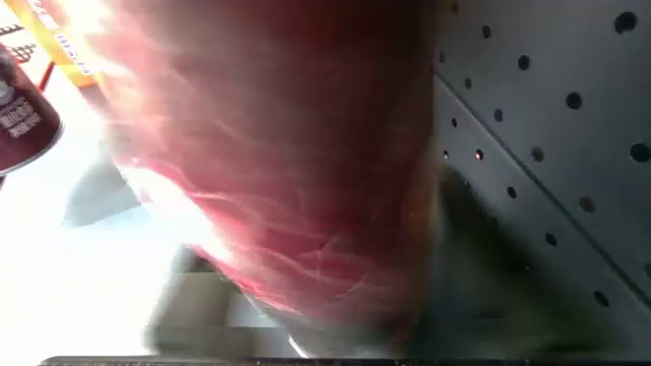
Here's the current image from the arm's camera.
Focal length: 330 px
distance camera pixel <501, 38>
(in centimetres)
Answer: approximately 14.1cm
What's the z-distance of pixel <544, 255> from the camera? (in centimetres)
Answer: approximately 14.4cm
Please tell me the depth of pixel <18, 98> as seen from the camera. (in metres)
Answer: approximately 0.168m
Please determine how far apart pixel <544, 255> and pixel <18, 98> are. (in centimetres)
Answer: approximately 26.4cm
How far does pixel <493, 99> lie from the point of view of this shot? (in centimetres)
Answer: approximately 15.5cm
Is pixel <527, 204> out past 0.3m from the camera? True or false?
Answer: false
